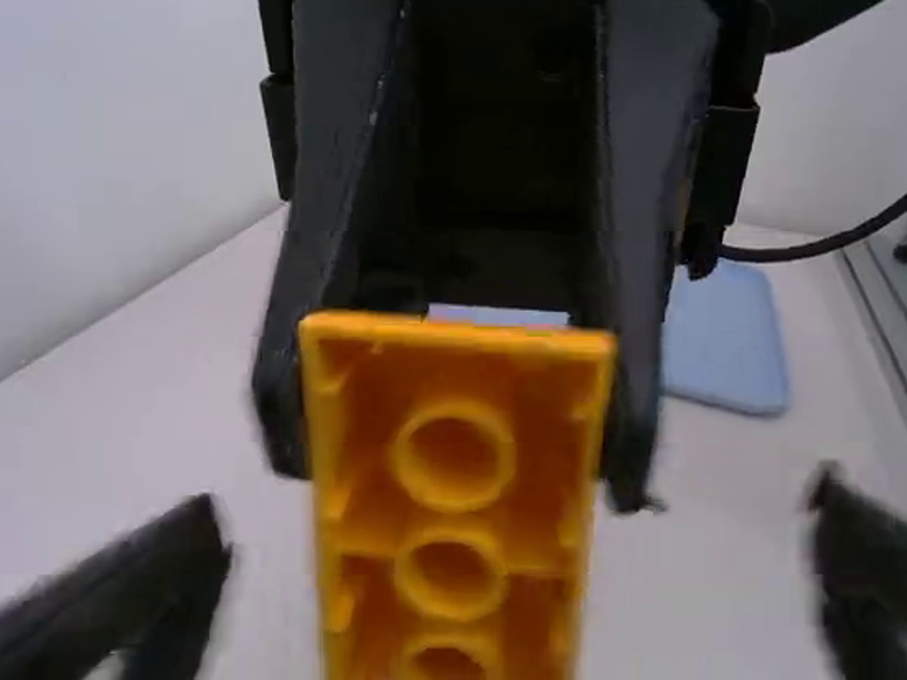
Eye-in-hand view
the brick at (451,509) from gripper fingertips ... 0.028 m
